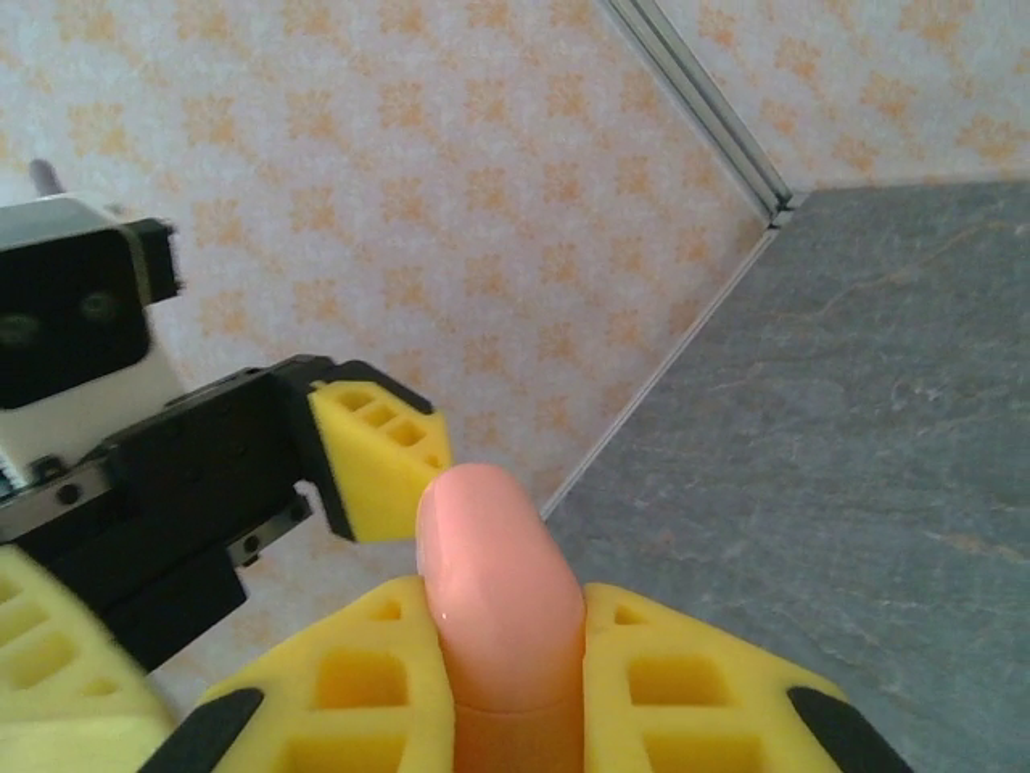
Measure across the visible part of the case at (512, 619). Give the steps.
Actual span ≈ 1.9 cm
Edge pixels: (439, 633), (585, 607)
Span in pixels = sqrt((585 - 439)^2 + (633 - 607)^2) = 148 px
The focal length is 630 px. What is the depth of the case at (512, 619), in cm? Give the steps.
Depth = focal length * actual span / span in pixels = 630 * 1.9 / 148 = 8.1 cm
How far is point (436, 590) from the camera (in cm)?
8.3
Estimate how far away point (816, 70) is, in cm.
61.5
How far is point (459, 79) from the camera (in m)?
0.671
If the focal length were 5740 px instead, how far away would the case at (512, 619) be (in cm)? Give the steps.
Depth = focal length * actual span / span in pixels = 5740 * 1.9 / 148 = 73.7 cm
